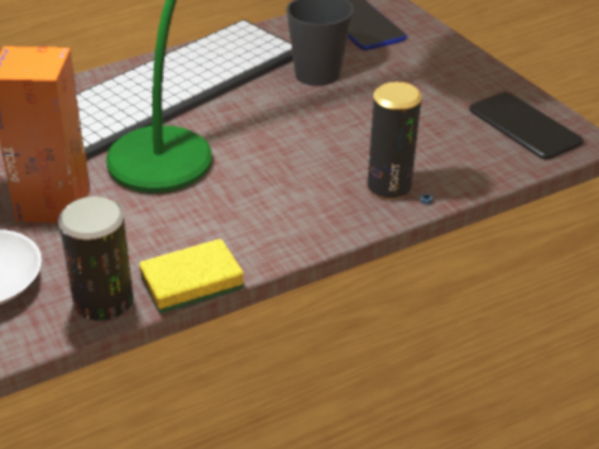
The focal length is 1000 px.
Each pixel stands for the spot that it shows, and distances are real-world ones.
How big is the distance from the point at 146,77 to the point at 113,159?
20.4 centimetres

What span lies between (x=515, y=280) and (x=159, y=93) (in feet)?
4.348

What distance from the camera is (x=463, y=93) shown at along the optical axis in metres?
1.400

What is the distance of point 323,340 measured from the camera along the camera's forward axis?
2.155 meters

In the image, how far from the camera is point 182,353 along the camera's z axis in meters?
2.112

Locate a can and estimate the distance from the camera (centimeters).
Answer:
(394,140), 115.6 centimeters

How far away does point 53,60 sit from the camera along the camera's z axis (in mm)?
1075

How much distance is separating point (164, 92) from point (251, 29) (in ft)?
0.690

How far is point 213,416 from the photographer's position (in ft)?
6.500

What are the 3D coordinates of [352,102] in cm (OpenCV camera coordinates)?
(7.0, -16.5, 138.1)

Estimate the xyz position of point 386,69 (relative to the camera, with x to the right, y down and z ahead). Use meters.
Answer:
(0.122, -0.219, 1.449)

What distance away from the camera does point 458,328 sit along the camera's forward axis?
7.198 feet

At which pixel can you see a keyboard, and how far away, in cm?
[185, 83], 138.6 cm

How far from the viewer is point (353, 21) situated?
1542 millimetres

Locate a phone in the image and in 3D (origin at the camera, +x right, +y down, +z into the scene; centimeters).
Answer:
(371, 26), at (10.6, -29.7, 153.1)

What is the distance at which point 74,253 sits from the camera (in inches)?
38.66

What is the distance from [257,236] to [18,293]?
28.2cm
